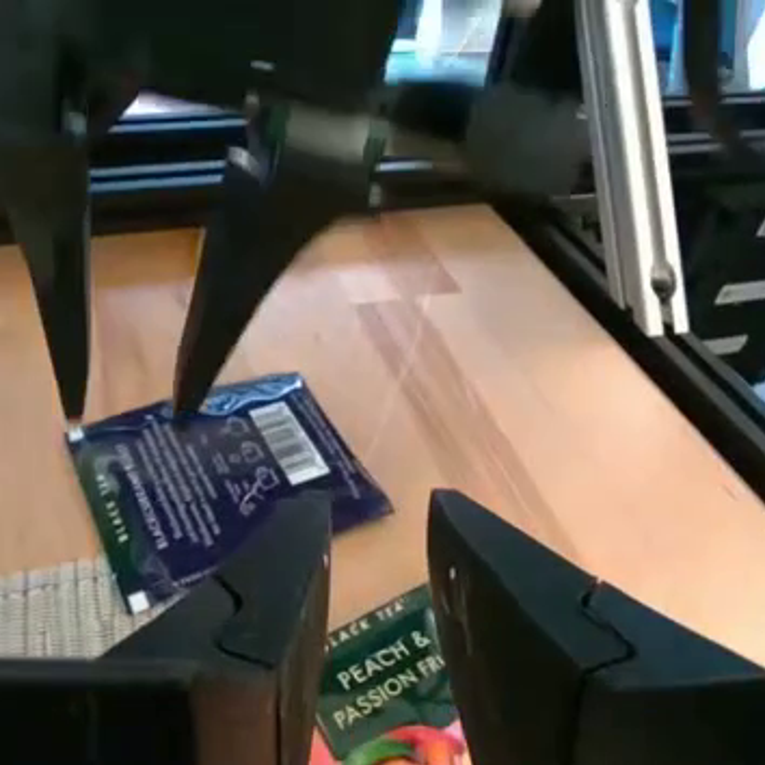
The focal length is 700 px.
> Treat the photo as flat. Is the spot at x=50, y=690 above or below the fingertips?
below
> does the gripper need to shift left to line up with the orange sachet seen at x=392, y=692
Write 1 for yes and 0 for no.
0
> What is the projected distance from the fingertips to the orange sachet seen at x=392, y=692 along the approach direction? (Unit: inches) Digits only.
1
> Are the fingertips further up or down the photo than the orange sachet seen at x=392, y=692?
up
